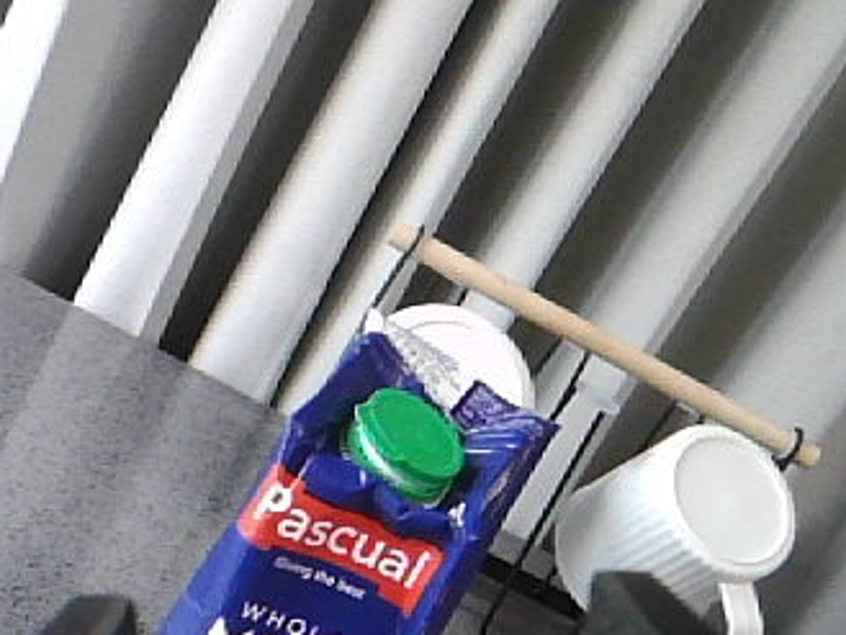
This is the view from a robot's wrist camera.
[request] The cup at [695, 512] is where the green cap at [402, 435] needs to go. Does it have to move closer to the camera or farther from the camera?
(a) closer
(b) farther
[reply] (b) farther
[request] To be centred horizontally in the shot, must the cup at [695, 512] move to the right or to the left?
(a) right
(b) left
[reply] (b) left
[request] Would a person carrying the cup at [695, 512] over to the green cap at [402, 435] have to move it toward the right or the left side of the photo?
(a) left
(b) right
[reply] (a) left
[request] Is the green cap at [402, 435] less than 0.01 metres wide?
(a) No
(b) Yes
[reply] (a) No
